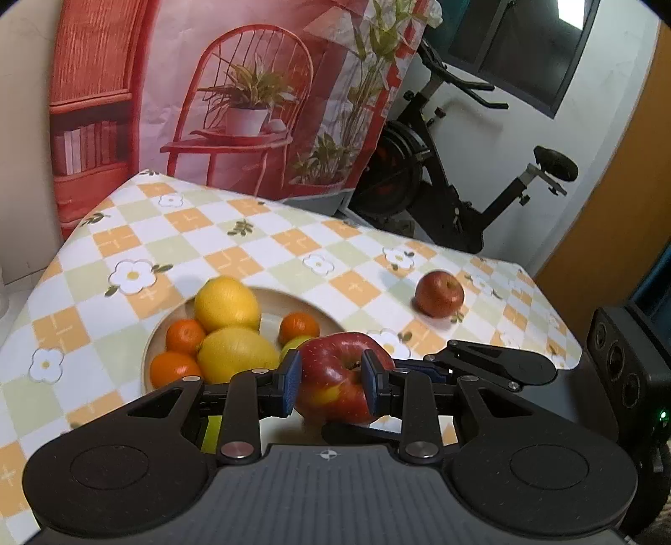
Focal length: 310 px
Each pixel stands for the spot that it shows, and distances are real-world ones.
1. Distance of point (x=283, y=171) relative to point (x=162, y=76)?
22.1 inches
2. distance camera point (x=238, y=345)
8.3 inches
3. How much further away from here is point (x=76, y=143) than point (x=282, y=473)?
15.1 inches
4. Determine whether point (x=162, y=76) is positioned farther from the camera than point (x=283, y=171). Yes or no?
no
